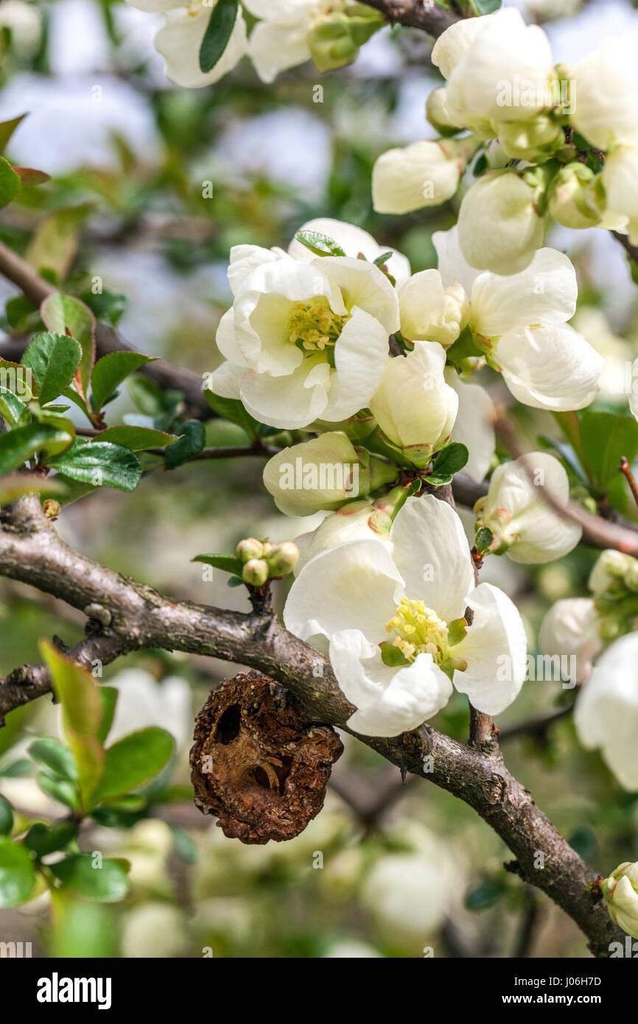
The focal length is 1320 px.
<question>Give the 3D distance separating the glossy green leaf @ (x=75, y=325) and the surface at (x=37, y=571). (Unit: millimeters) Format: JSON</question>
<answer>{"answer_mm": 88}</answer>
<question>Is the white flower @ (x=409, y=622) more distant from the camera than 540 mm? Format: JSON</question>
<answer>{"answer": false}</answer>
<question>The green leaf @ (x=79, y=717) is how far from the camera, in millimeters? Format: JSON</question>
<answer>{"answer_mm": 226}</answer>
<question>The surface at (x=309, y=671) — depth, in millimeters? Format: JSON</question>
<answer>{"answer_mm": 235}</answer>
<question>Compute the depth of the flower petal @ (x=491, y=651) in camera coordinates. (Unit: millimeters) Format: JSON</question>
<answer>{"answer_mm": 237}</answer>
